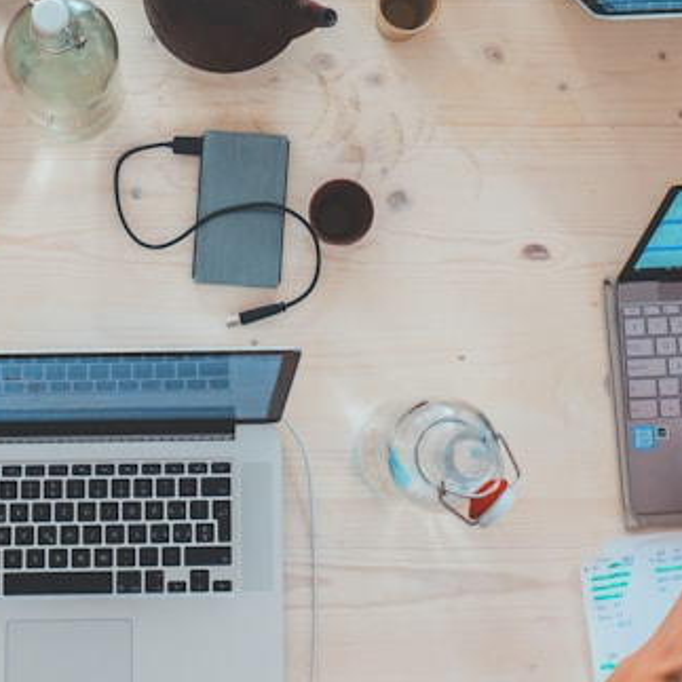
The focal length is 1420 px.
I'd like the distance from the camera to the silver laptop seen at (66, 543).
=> Estimated at 118.0 centimeters.
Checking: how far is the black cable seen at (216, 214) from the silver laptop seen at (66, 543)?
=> My estimate is 30.6 centimeters.
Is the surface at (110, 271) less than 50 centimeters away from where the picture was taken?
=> no
